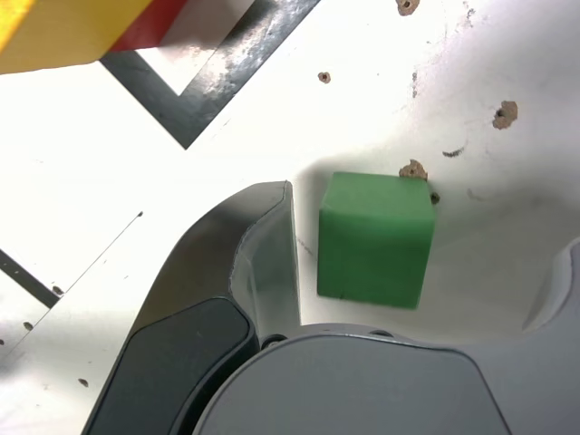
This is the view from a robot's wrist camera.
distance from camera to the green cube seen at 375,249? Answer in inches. About 5.0 inches
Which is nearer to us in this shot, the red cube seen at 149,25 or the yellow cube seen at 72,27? The yellow cube
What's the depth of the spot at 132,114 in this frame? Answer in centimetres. About 17.3 centimetres
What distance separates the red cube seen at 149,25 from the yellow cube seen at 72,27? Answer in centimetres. About 4.3 centimetres
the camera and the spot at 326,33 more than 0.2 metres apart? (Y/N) N
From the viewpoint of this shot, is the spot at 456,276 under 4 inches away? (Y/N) N
